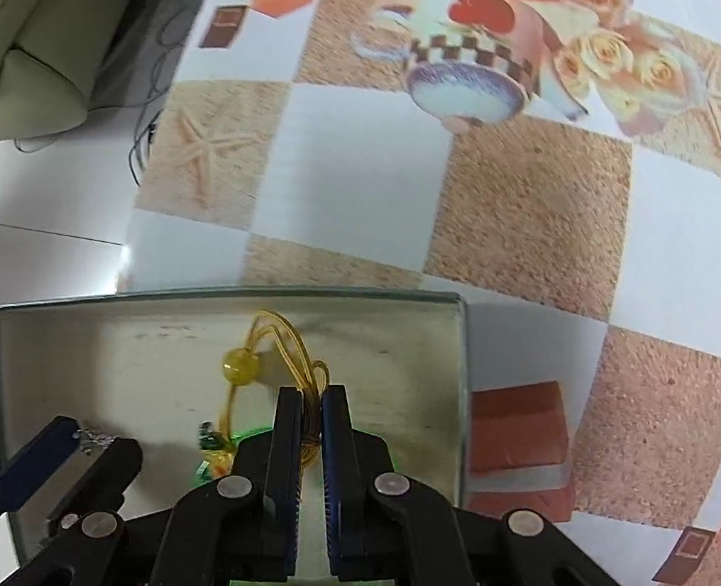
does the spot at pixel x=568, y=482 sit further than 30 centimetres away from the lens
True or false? false
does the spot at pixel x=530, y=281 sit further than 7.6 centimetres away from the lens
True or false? true
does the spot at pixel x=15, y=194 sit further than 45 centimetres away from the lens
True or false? true
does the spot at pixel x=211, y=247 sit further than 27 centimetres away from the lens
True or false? false
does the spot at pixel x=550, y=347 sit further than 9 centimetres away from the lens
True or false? true
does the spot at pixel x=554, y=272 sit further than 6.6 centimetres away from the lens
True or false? true
